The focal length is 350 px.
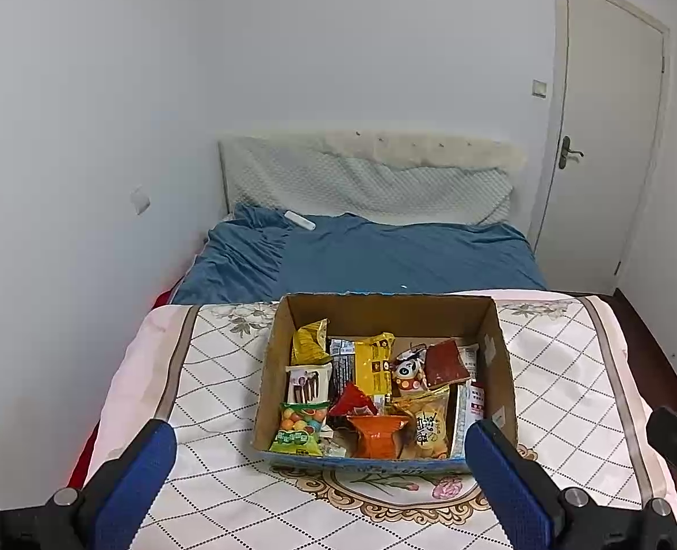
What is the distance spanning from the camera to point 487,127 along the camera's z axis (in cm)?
155.5

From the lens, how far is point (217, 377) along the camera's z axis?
0.55m

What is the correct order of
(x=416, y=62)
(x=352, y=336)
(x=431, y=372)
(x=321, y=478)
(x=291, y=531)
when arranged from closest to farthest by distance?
(x=291, y=531) → (x=321, y=478) → (x=431, y=372) → (x=352, y=336) → (x=416, y=62)

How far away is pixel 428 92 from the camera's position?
4.910 ft

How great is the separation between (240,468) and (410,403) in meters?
0.26

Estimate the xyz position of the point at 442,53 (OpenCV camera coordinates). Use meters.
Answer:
(0.495, -1.061, 1.381)

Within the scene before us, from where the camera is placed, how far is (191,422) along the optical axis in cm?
48.4

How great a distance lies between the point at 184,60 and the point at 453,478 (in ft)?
5.31

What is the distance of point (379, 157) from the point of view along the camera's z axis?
64.25 inches

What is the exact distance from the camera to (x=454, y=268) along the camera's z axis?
4.590 feet

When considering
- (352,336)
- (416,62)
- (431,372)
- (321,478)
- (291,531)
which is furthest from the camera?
(416,62)

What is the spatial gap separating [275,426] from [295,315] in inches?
7.46

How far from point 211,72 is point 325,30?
57.4 centimetres

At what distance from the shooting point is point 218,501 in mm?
367

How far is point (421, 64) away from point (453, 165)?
20.58 inches

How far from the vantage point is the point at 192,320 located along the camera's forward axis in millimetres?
637

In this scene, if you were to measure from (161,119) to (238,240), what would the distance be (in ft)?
2.07

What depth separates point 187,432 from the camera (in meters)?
0.46

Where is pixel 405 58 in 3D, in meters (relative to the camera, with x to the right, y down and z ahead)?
(0.320, -1.022, 1.414)

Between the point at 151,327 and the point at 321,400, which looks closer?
the point at 321,400

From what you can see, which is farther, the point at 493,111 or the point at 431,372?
the point at 493,111

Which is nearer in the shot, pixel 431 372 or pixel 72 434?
pixel 431 372

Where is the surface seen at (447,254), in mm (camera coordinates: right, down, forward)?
(472, -98, 1485)
